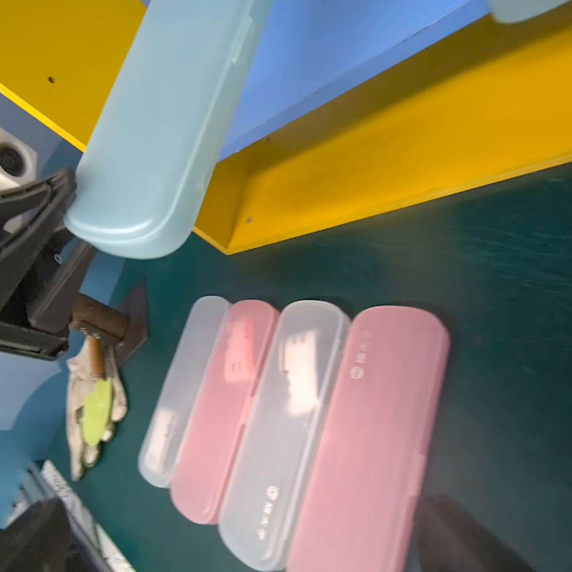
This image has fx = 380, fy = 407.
[request] How far is the fingertip position from the pink plastic case @ (356, 518)? Roughly is fine.
[reply] 21cm
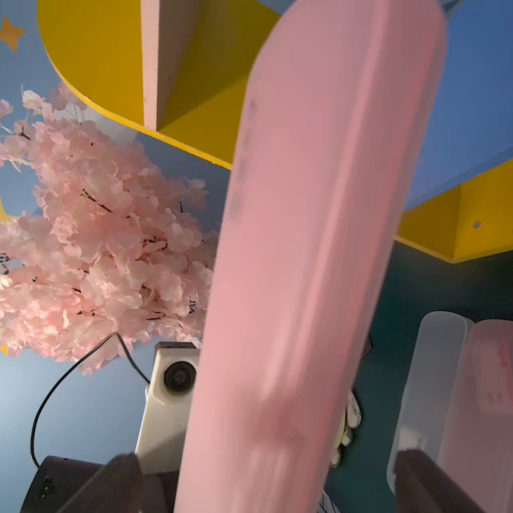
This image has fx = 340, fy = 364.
[request] How far is the fingertip position from the pink plastic case @ (494, 404)? Roughly is fine.
[reply] 34cm
